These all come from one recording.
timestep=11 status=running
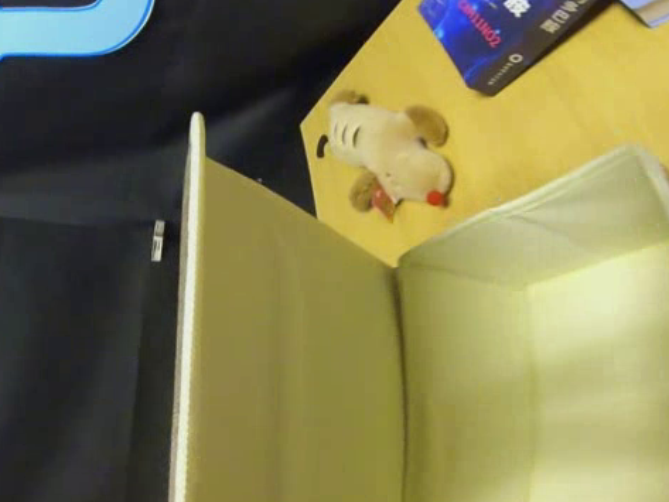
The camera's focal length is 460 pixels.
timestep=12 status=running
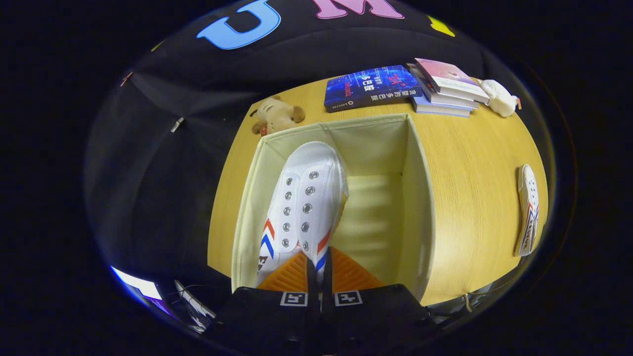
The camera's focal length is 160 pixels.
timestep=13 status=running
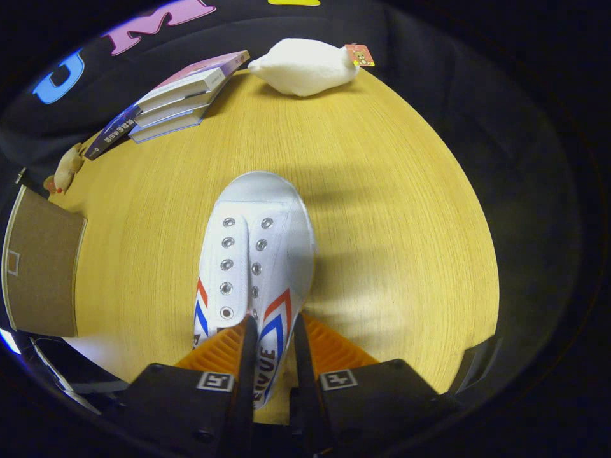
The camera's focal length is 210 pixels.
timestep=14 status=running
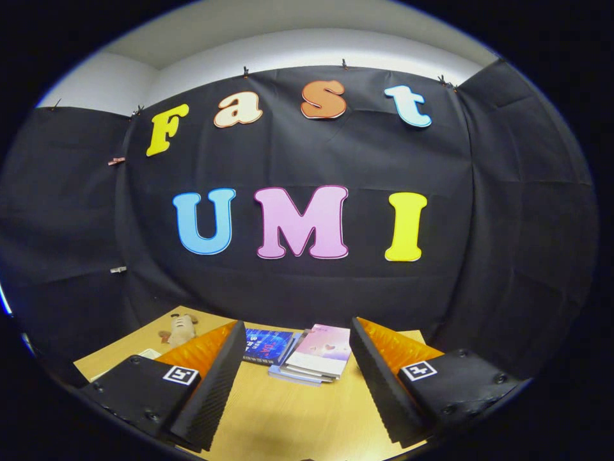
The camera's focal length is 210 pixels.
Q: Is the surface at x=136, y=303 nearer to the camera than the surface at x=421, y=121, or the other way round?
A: Checking the surface at x=421, y=121 against the surface at x=136, y=303, the one with less depth is the surface at x=421, y=121.
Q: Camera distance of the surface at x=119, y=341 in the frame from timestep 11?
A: The distance between the lens and the surface at x=119, y=341 in the frame from timestep 11 is 89.6 cm.
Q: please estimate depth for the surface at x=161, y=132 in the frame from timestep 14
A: The surface at x=161, y=132 in the frame from timestep 14 sits 80.2 cm from the camera.
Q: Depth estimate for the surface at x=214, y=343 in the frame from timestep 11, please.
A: The distance from the camera to the surface at x=214, y=343 in the frame from timestep 11 comes out to 15.0 cm.
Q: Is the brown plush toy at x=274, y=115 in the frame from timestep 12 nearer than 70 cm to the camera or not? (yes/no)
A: yes
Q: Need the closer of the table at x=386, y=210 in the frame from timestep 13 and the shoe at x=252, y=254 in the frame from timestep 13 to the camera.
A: Of the table at x=386, y=210 in the frame from timestep 13 and the shoe at x=252, y=254 in the frame from timestep 13, the lower depth value goes to the shoe.
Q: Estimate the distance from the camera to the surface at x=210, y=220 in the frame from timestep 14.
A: The camera is separated from the surface at x=210, y=220 in the frame from timestep 14 by 83.4 cm.
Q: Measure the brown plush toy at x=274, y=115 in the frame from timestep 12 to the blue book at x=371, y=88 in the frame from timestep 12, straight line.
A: The distance separating the brown plush toy at x=274, y=115 in the frame from timestep 12 and the blue book at x=371, y=88 in the frame from timestep 12 is roughly 28.7 cm.
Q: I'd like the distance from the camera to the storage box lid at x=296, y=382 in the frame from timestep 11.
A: The depth of the storage box lid at x=296, y=382 in the frame from timestep 11 is 18.3 cm.
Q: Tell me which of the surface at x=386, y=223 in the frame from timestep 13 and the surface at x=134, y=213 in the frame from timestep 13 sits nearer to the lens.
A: Weighing the surface at x=386, y=223 in the frame from timestep 13 against the surface at x=134, y=213 in the frame from timestep 13 for camera distance, the nearer is the surface at x=386, y=223 in the frame from timestep 13.
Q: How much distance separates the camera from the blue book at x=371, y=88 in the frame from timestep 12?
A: In camera coordinates, the blue book at x=371, y=88 in the frame from timestep 12 has a depth of 32.7 cm.
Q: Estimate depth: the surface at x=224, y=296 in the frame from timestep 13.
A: Looking through the camera, the surface at x=224, y=296 in the frame from timestep 13 is about 12.9 cm away.
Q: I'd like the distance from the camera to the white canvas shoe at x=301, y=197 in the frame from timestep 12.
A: The camera sees the white canvas shoe at x=301, y=197 in the frame from timestep 12 at a depth of 14.2 cm.
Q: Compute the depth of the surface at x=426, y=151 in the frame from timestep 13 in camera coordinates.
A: From the lens, the surface at x=426, y=151 in the frame from timestep 13 is about 22.7 cm away.
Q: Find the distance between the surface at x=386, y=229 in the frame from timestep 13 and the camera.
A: From where the picture was taken, the surface at x=386, y=229 in the frame from timestep 13 is about 18.8 cm away.
